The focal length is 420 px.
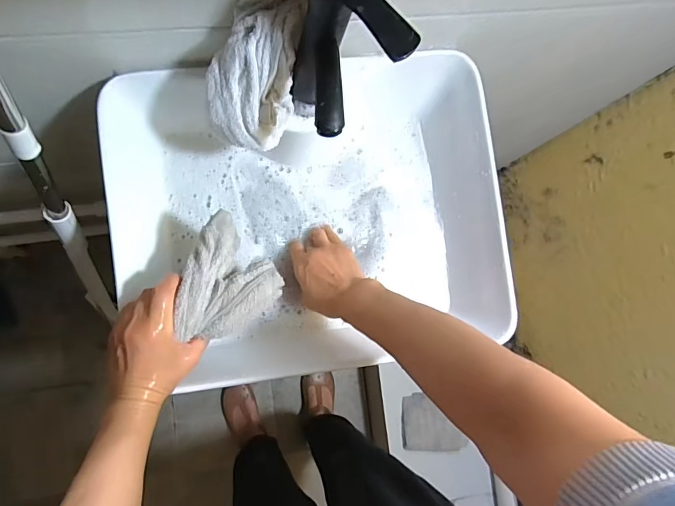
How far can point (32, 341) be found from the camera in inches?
43.47

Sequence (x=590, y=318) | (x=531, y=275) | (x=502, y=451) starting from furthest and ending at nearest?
1. (x=531, y=275)
2. (x=590, y=318)
3. (x=502, y=451)

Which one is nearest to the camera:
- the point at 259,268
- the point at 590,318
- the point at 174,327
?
the point at 174,327

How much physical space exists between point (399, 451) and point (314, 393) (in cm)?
27.5

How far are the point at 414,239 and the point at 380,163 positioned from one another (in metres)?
0.12

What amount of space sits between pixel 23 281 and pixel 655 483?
133.1 cm

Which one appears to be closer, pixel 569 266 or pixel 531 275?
pixel 569 266

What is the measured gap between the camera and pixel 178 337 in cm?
41.0

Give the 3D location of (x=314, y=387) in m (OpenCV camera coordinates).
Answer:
(-0.070, 0.391, 1.187)

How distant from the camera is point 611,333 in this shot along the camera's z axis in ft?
2.83

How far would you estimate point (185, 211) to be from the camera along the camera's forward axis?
0.55m

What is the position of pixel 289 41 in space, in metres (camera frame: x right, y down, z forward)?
(-0.048, -0.199, 0.409)

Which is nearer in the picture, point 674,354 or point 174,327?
point 174,327

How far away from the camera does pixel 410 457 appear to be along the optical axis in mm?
1115

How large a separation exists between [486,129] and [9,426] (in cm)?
139.9

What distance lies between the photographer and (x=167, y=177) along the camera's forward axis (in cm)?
54.7

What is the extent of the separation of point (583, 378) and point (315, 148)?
2.507ft

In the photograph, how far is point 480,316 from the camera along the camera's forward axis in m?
0.56

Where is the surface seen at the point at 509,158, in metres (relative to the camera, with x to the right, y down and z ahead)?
(0.423, -0.234, 1.123)

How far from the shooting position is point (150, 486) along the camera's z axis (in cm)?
106.1

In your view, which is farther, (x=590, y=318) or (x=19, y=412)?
(x=19, y=412)

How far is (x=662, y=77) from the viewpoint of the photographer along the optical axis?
2.495 ft

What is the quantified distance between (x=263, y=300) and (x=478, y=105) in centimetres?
35.9
